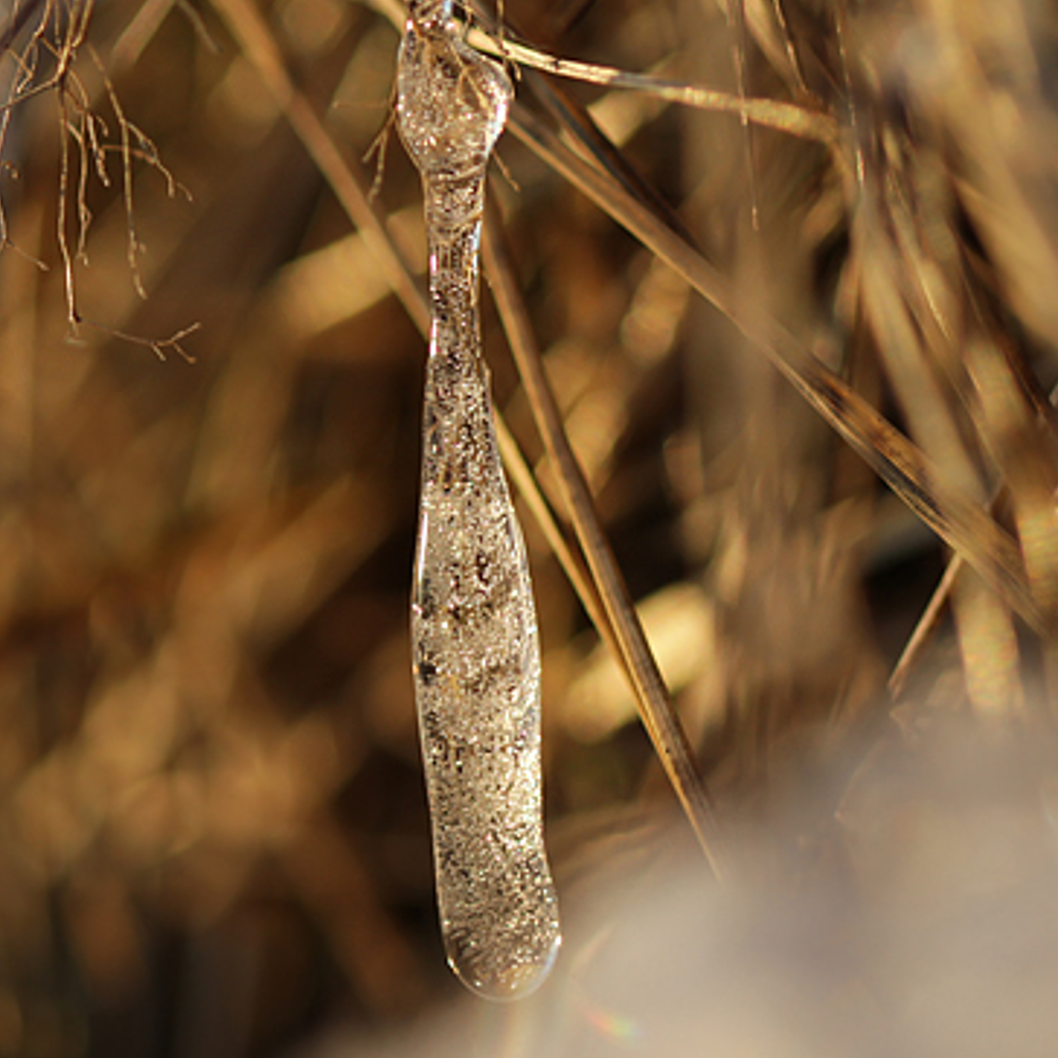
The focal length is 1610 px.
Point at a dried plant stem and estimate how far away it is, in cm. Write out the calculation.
Pixel: (603, 559)
Endpoints: (492, 222), (713, 867)
Apparent span = √((713 − 492)² + (867 − 222)²) = 682 px
Actual span ≈ 4.2 cm
Distance from the camera = focal length × actual span ÷ apparent span = 1610 × 4.2 ÷ 682 = 9.9 cm
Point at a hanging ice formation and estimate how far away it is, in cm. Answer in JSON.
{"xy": [466, 469], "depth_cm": 9.5}
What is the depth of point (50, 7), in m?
0.101
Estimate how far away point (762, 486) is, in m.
0.102
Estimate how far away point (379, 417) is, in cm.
11.8
